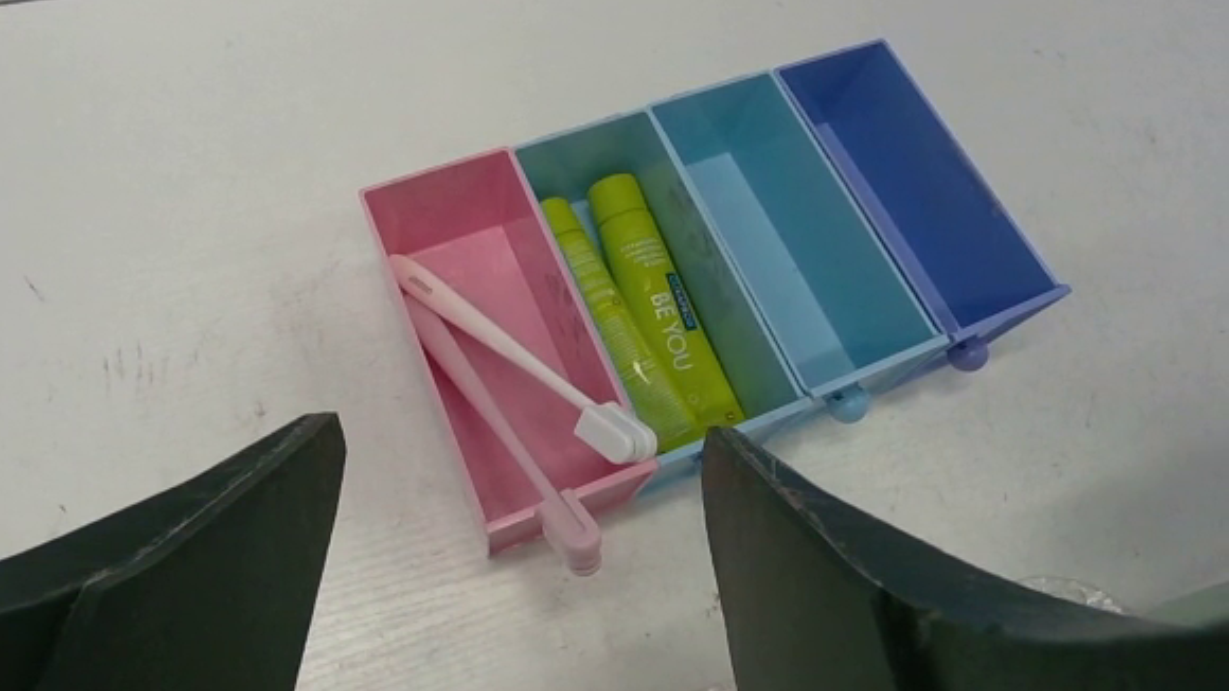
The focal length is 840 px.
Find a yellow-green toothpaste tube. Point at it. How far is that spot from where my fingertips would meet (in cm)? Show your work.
Where the fingertips would meet: pixel (518, 440), depth ≈ 14.9 cm
Yellow-green toothpaste tube: pixel (643, 270), depth ≈ 42.2 cm
Forward = object depth − fingertip depth = 42.2 − 14.9 = 27.3 cm
Right of the fingertips ≈ 5.4 cm
Down from the fingertips ≈ -5.5 cm
Distance = √(forward² + right² + down²) = √(27.3² + 5.4² + (-5.5)²) = 28.4 cm
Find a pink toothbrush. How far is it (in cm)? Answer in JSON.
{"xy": [573, 530], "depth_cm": 30.4}
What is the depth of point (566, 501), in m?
0.316
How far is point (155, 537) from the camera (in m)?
0.089
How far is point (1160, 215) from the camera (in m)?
0.514
